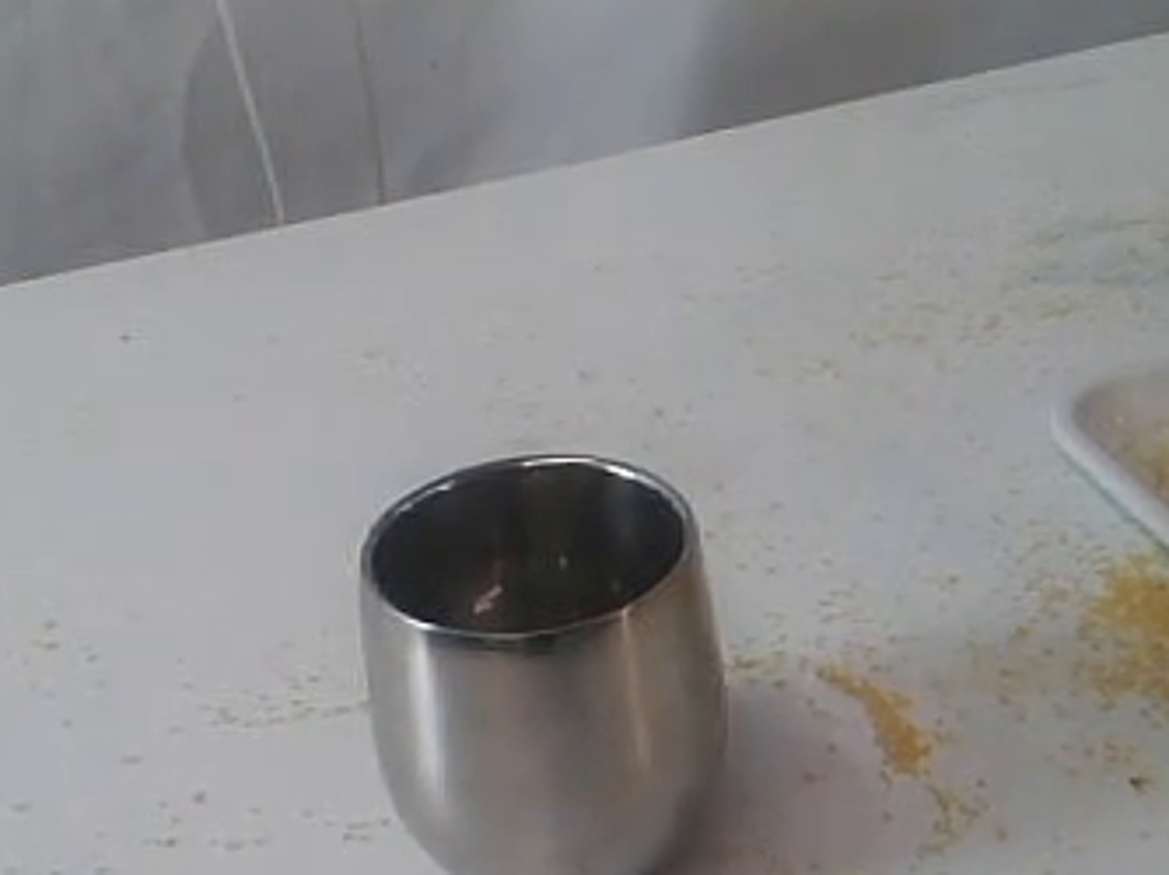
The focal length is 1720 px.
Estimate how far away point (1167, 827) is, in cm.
35.2
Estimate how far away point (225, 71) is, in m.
0.716
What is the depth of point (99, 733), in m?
0.425
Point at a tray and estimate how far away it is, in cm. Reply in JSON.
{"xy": [1111, 418], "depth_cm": 48.5}
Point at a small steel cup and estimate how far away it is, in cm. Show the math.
Pixel: (544, 670)
Opposite edges: (373, 705), (719, 655)
Size in pixels = sqrt((719 - 373)^2 + (705 - 655)^2) = 350 px
True size ≈ 6.8 cm
Depth = focal length * true size / size in pixels = 1720 * 6.8 / 350 = 33.4 cm
